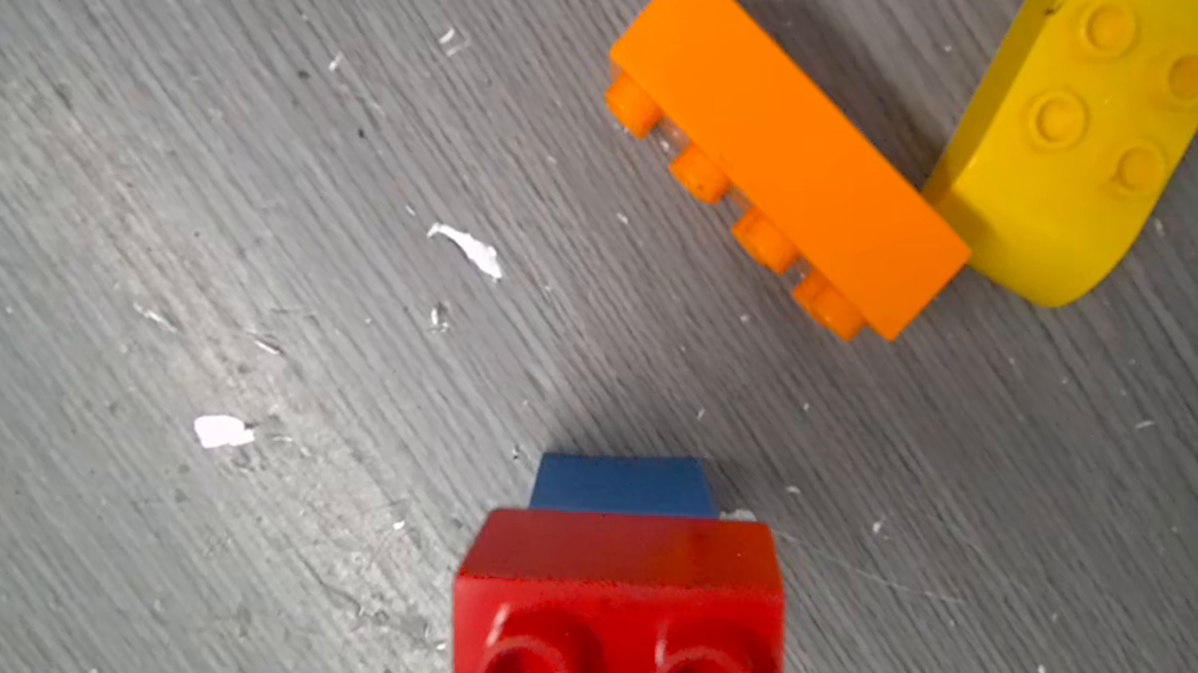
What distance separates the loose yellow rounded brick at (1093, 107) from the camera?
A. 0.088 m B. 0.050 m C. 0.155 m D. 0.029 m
C
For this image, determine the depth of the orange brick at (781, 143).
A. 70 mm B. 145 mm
B
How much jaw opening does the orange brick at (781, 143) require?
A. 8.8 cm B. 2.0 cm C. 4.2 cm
B
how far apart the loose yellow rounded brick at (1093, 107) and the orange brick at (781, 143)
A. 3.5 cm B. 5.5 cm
B
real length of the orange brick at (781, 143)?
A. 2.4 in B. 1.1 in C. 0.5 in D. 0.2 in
A
